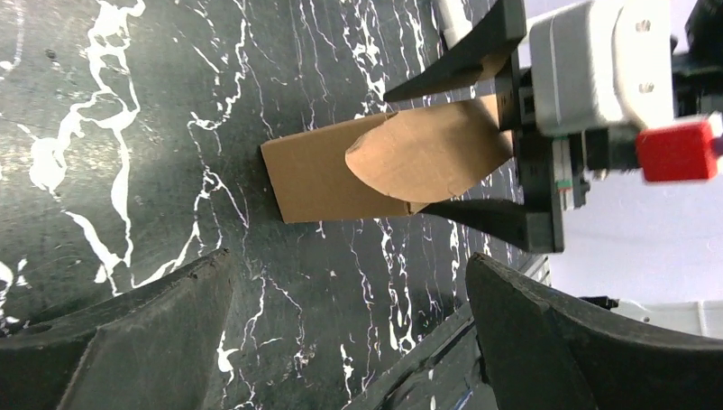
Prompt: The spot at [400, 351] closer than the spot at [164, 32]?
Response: No

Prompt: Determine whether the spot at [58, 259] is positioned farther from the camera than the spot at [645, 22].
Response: Yes

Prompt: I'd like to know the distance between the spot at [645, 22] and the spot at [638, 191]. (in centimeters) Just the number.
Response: 67.4

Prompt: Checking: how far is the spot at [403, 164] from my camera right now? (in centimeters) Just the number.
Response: 18.7

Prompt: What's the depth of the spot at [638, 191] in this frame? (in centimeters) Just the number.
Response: 67.9

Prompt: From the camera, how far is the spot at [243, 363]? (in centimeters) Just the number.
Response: 21.5

